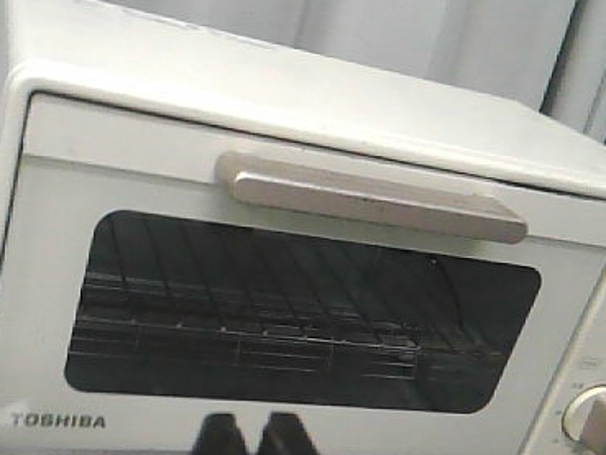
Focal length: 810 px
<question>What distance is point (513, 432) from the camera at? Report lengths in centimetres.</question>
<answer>44.5 centimetres</answer>
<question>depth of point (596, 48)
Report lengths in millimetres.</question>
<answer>725 millimetres</answer>
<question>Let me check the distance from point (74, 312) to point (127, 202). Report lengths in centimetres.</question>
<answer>5.5 centimetres</answer>
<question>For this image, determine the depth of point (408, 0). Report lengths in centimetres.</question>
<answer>62.1 centimetres</answer>
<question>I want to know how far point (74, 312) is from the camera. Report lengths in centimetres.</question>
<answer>33.9 centimetres</answer>
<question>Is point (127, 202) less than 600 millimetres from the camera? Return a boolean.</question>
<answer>true</answer>
